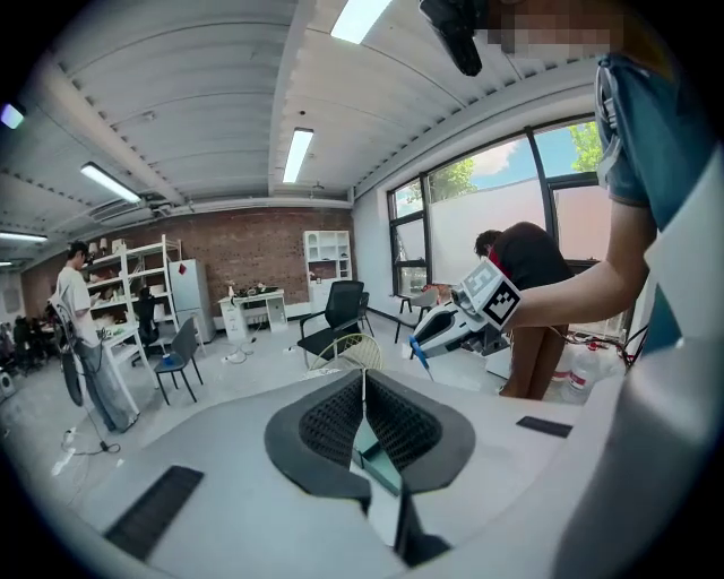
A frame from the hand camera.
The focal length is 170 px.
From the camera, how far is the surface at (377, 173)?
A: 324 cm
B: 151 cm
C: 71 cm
A: 324 cm
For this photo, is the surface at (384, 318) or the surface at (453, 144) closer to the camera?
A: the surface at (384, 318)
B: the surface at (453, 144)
B: the surface at (453, 144)
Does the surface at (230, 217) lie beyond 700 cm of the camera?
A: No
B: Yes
A: No
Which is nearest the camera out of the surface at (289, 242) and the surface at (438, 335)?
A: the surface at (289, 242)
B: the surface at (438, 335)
B: the surface at (438, 335)
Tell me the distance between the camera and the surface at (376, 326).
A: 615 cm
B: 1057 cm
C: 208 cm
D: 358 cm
D: 358 cm
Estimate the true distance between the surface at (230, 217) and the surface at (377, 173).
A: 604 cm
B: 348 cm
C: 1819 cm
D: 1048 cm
B: 348 cm
